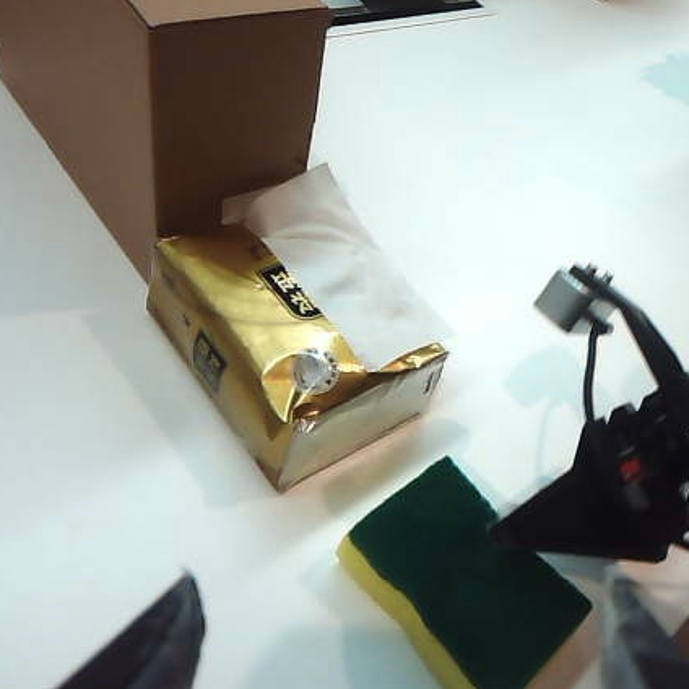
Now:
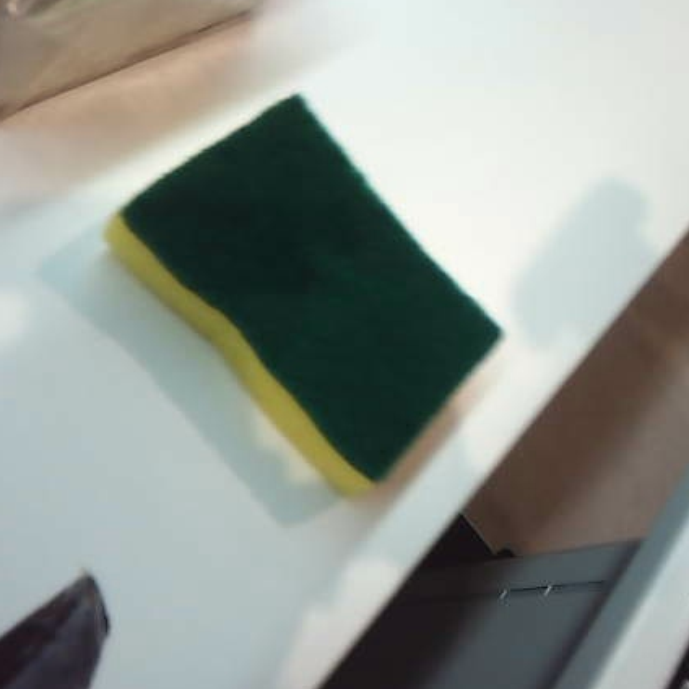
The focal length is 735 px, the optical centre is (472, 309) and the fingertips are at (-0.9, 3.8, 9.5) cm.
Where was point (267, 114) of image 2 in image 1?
[428, 469]
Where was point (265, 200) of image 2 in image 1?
[427, 521]
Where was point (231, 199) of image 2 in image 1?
[408, 521]
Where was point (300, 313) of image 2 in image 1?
[450, 592]
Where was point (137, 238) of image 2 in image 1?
[355, 549]
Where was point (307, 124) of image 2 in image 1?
[452, 473]
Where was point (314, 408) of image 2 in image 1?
[459, 655]
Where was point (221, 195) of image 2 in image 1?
[402, 519]
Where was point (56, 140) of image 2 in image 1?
[312, 499]
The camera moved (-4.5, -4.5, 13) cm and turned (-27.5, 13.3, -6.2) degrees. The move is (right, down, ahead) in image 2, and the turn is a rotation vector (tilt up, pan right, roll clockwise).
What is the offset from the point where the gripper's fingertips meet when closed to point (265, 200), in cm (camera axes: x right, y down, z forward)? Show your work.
Same point in image 1: (427, 521)
Lens distortion: small
Corrected for the turn = (427, 521) rotated by (27.5, -13.3, 6.2) degrees = (246, 145)
Disparity in y = 145 - 200 = -55 px
Pixels from centre = 145 - 309 = -164 px
Depth = (focal length * move down - pixels from centre * move ahead) / disparity = (735 * (-4.5) - (-164) * 13) / (-55) = (-3307.5 - (-2132)) / (-55) = -1175.5 / (-55) = 21.4 cm
Right of the camera = (x - centre x) * depth / focal length = (265 - 472) * 21.4 / 735 = -6.0 cm
Down from the camera = (y - centre y) * depth / focal length = (200 - 309) * 21.4 / 735 = -3.2 cm
Offset = (right, down, depth) - fingertips = (-6.0, -3.2, 21.4) - (-0.9, 3.8, 9.5) = (-5.1, -7.0, 11.9) cm
Between the fingers? no
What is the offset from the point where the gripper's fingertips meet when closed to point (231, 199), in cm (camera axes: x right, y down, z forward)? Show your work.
Same point in image 1: (408, 521)
Lens distortion: small
Corrected for the turn = (408, 521) rotated by (27.5, -13.3, 6.2) degrees = (225, 143)
Disparity in y = 143 - 199 = -56 px
Pixels from centre = 143 - 309 = -166 px
Depth = (focal length * move down - pixels from centre * move ahead) / disparity = (735 * (-4.5) - (-166) * 13) / (-56) = (-3307.5 - (-2158)) / (-56) = -1149.5 / (-56) = 20.5 cm
Right of the camera = (x - centre x) * depth / focal length = (231 - 472) * 20.5 / 735 = -6.7 cm
Down from the camera = (y - centre y) * depth / focal length = (199 - 309) * 20.5 / 735 = -3.1 cm
Offset = (right, down, depth) - fingertips = (-6.7, -3.1, 20.5) - (-0.9, 3.8, 9.5) = (-5.8, -6.9, 11.0) cm
Between the fingers? no
